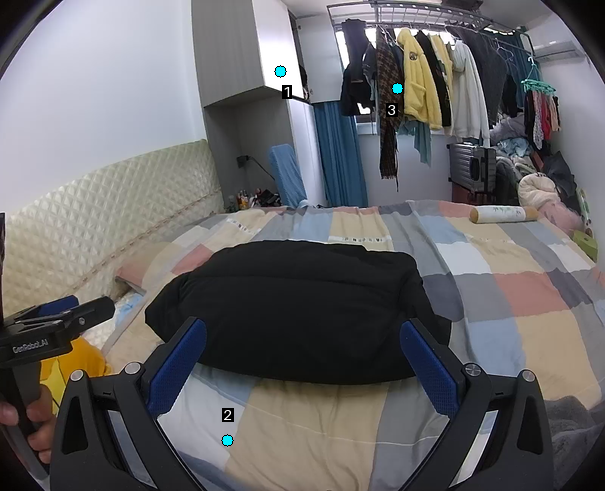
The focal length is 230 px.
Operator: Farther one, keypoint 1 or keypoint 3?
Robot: keypoint 1
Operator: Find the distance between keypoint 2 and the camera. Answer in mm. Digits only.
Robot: 268
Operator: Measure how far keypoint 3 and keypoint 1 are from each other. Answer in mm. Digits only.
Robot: 760
